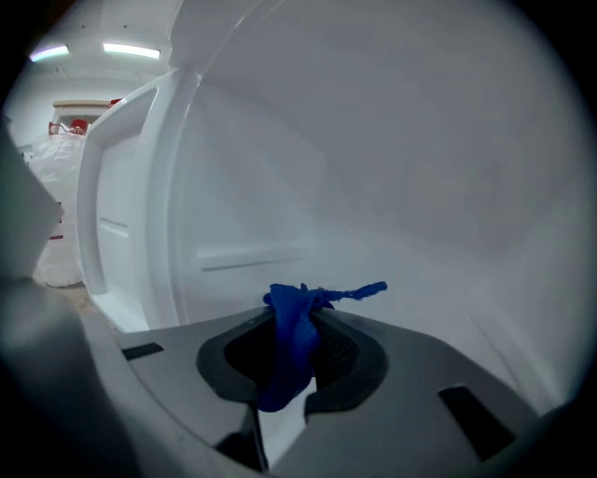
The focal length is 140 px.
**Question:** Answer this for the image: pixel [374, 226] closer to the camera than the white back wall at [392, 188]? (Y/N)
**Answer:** N

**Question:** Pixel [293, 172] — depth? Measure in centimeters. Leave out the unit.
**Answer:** 17.5

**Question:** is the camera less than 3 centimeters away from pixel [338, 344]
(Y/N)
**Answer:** N

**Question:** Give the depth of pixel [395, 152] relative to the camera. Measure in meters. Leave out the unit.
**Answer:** 0.114

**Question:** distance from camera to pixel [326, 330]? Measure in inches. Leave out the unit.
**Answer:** 2.9

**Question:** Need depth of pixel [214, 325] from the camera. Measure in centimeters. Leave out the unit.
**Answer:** 6.4

